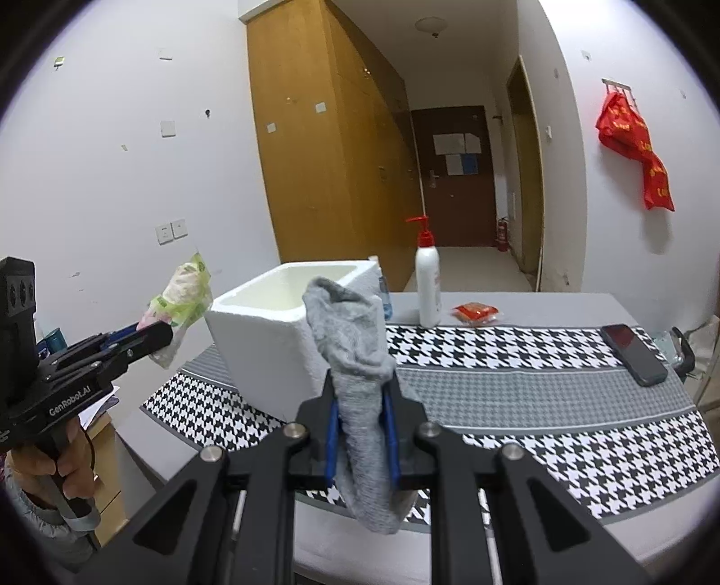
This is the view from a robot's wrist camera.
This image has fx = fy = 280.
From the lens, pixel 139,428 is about 0.3 m away.
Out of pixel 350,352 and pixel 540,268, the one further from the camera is pixel 540,268.
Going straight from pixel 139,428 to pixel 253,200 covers 1.5 m.
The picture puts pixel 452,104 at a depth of 2.9 m.
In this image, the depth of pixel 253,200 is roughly 1.5 m.
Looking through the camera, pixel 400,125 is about 2.6 m away.
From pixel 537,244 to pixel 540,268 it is 0.7 m.
